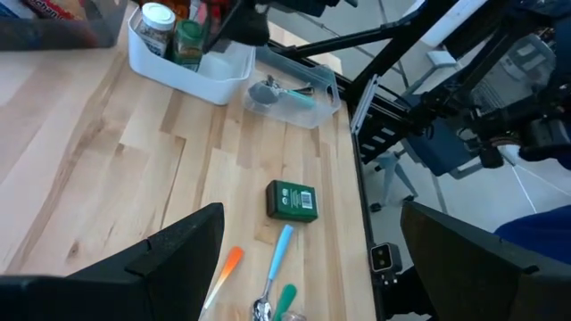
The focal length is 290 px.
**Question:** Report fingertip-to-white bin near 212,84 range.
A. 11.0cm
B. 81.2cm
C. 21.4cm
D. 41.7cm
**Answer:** D

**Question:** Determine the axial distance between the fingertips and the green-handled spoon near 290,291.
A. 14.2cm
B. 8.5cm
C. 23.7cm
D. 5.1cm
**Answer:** C

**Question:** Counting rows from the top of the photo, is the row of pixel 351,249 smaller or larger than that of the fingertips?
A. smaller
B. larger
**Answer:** B

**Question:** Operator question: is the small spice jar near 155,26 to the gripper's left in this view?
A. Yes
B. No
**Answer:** A

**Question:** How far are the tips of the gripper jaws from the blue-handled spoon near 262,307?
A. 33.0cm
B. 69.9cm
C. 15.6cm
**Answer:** A

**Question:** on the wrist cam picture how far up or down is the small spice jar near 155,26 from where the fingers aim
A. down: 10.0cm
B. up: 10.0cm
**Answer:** B

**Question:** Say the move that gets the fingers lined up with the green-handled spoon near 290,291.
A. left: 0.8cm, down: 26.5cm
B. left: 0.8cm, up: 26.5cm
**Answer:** A

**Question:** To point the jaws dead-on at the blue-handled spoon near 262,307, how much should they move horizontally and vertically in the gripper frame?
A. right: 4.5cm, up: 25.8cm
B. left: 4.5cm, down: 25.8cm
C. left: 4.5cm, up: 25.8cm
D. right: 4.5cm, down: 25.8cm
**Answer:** B

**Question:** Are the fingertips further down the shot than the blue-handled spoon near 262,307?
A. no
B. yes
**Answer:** A

